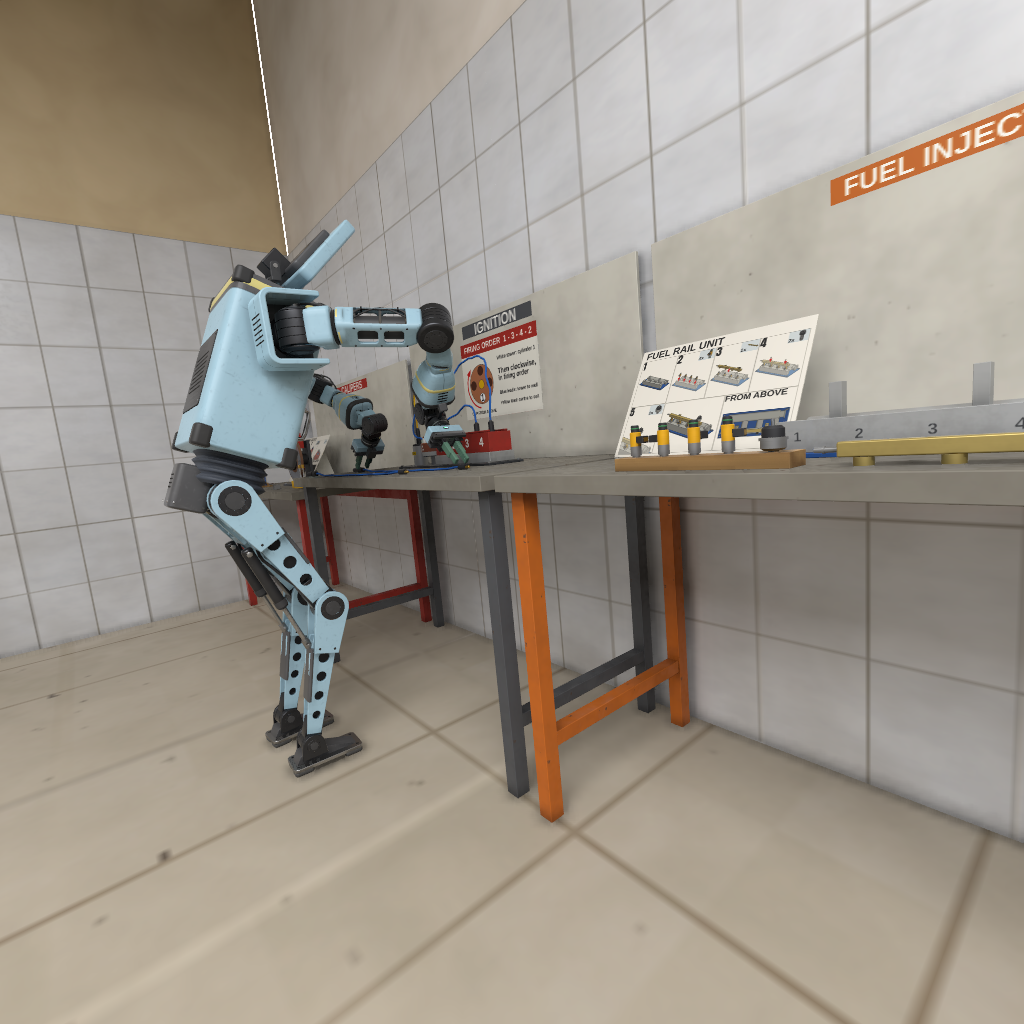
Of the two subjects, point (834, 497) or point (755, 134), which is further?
point (755, 134)

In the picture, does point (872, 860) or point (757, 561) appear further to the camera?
point (757, 561)

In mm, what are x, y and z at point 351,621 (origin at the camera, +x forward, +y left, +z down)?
(2789, 853, 582)

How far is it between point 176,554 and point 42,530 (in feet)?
2.057

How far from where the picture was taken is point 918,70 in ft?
3.184

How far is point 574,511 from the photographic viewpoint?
1829mm

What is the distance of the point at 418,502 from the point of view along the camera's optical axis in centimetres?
266.7

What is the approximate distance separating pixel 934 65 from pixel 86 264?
366.4cm

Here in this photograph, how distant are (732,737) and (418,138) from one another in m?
2.511

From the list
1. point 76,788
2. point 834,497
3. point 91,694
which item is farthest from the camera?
point 91,694

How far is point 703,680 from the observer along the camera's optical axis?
153.3 cm

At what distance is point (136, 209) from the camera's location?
9.807 ft

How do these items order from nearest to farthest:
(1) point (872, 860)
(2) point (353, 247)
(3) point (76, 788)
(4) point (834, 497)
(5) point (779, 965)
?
(4) point (834, 497)
(5) point (779, 965)
(1) point (872, 860)
(3) point (76, 788)
(2) point (353, 247)

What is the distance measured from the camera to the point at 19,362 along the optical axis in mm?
2706

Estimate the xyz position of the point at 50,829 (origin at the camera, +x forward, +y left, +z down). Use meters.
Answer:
(1.337, 1.176, 0.809)

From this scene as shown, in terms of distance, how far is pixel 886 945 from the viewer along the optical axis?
0.858 metres

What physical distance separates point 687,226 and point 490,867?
62.23 inches

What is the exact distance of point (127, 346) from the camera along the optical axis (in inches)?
117.59

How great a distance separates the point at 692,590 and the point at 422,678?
1.082 m

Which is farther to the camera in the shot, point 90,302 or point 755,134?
point 90,302

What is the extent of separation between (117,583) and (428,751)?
8.265 feet

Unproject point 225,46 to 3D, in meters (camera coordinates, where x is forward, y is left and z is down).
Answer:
(3.231, 1.765, -2.867)

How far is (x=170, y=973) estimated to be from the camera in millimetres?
923
